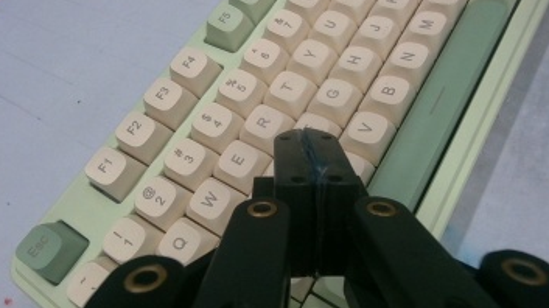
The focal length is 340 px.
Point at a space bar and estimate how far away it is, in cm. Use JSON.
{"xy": [411, 159], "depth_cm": 12.0}
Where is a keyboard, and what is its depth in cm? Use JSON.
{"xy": [384, 69], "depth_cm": 13.8}
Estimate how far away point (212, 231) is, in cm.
12.5
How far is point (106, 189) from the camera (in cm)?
13.5
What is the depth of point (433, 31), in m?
0.139
